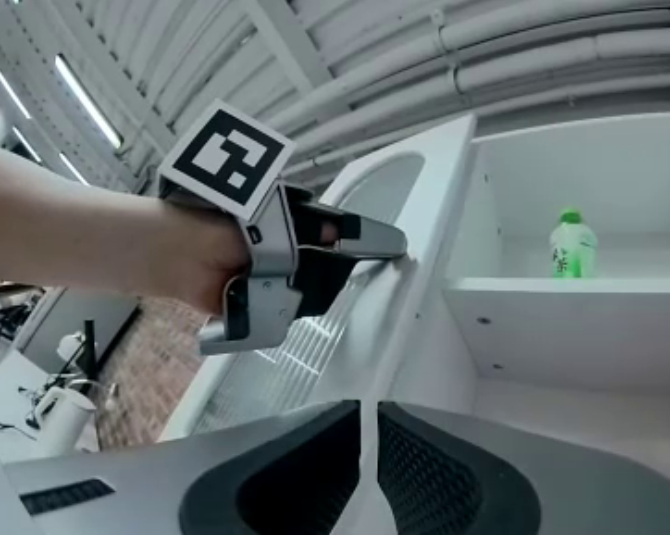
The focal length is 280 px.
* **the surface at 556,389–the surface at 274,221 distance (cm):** 43
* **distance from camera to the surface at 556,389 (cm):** 31
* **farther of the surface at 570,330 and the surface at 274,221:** surface at 570,330
